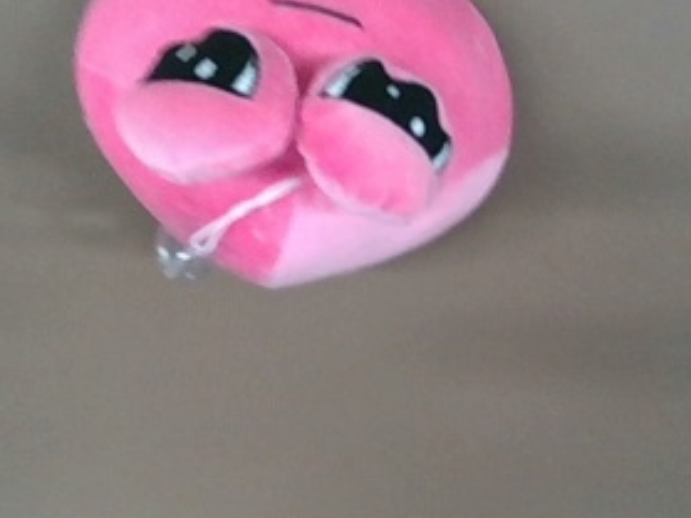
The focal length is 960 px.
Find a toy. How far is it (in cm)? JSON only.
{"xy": [291, 85], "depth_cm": 32.2}
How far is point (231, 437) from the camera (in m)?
0.558
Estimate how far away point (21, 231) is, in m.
0.510
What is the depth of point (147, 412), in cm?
55.1
